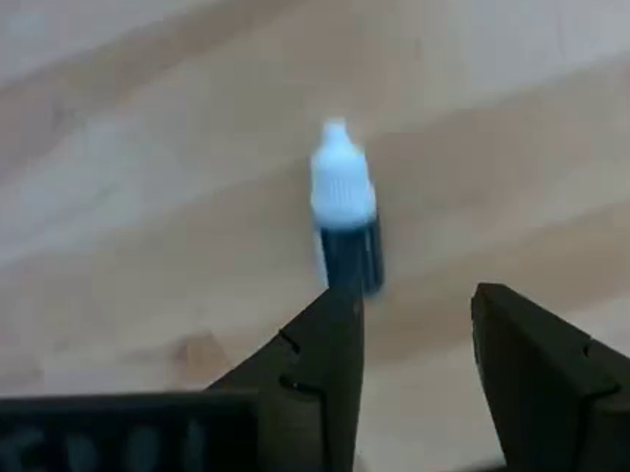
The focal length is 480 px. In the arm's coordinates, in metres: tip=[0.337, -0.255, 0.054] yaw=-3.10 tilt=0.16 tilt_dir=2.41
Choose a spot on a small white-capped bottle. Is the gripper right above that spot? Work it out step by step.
Small white-capped bottle: at (341, 187)
Going straight down, the gripper lands at: (398, 214)
Error right in the image ≈ -0.017 m
Error up in the image ≈ 0.017 m
Image right, in the arm's axes = (cos(yaw), sin(yaw)) = (cos(-3.10), sin(-3.10)) = (-0.999, -0.042)
Image up, in the arm's axes = (-sin(yaw), cos(yaw)) = (0.042, -0.999)
Move = error right × image right + error up × image up = -0.017 × (-0.999, -0.042) + 0.017 × (0.042, -0.999) = (0.018, -0.016) m
New position = tip + move = (0.337, -0.255) + (0.018, -0.016) = (0.355, -0.271) m
Distance to move = √(0.018² + (-0.016)²) = 0.024 m
Lined up (within 0.02 m)? 0.024 ≥ 0.02, so no
